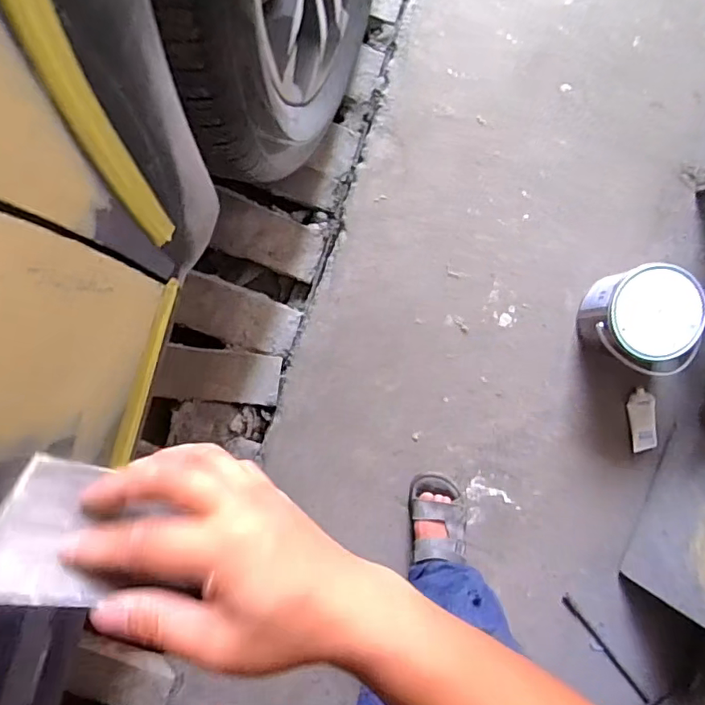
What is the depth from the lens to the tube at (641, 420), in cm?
99.8
